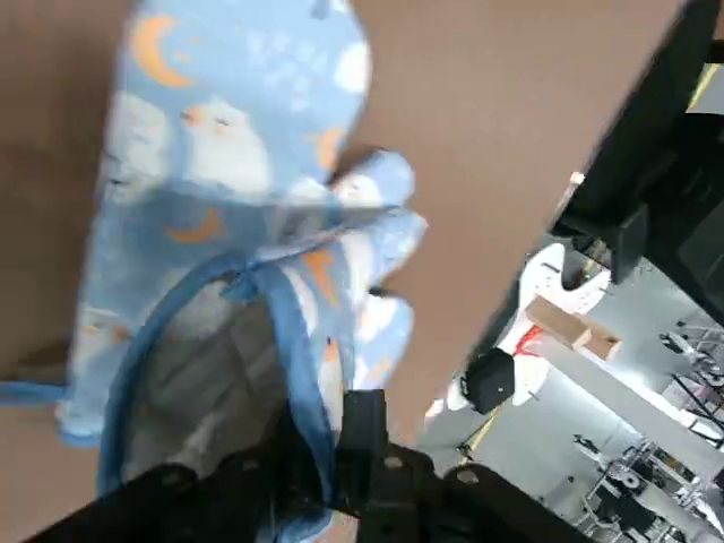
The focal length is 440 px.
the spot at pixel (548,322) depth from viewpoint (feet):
6.1
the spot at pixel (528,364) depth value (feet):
7.0
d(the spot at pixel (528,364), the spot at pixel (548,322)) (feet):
1.2
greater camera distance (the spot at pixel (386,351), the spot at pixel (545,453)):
spot at pixel (545,453)
